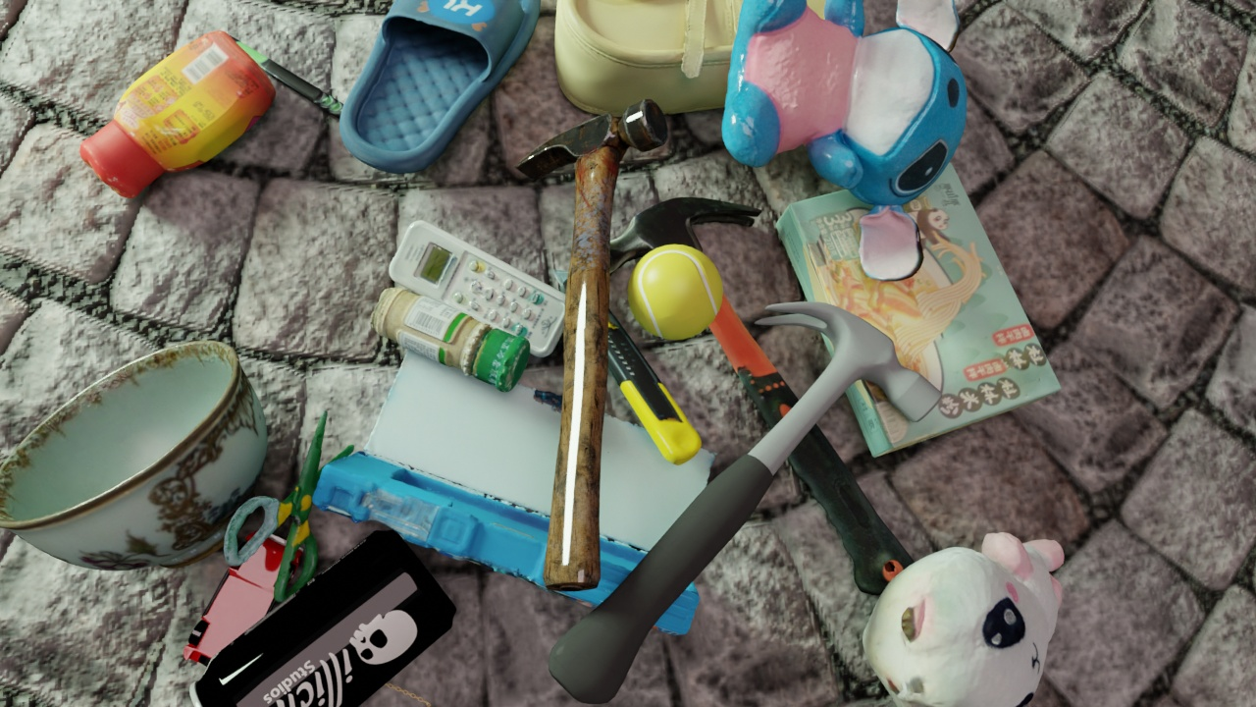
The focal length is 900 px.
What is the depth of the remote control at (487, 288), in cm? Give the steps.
Opposite edges: (398, 246), (561, 331)
Actual size across the line of sight ≈ 13.3 cm
Size in the image = sqrt((561 - 398)^2 + (331 - 246)^2) = 184 px
Distance from the camera = focal length * actual size / size in the image = 900 * 13.3 / 184 = 65.1 cm
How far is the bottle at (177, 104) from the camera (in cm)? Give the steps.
Opposite edges: (99, 177), (253, 58)
Actual size across the line of sight ≈ 13.9 cm
Size in the image = sqrt((253 - 99)^2 + (177 - 58)^2) = 195 px
Distance from the camera = focal length * actual size / size in the image = 900 * 13.9 / 195 = 64.2 cm
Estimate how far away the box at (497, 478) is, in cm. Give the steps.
Opposite edges: (315, 503), (712, 455)
Actual size across the line of sight ≈ 26.7 cm
Size in the image = sqrt((712 - 315)^2 + (503 - 455)^2) = 400 px
Distance from the camera = focal length * actual size / size in the image = 900 * 26.7 / 400 = 60.1 cm
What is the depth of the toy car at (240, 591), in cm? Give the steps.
Opposite edges: (277, 536), (205, 663)
Actual size across the line of sight ≈ 9.7 cm
Size in the image = sqrt((277 - 205)^2 + (663 - 536)^2) = 146 px
Distance from the camera = focal length * actual size / size in the image = 900 * 9.7 / 146 = 59.8 cm
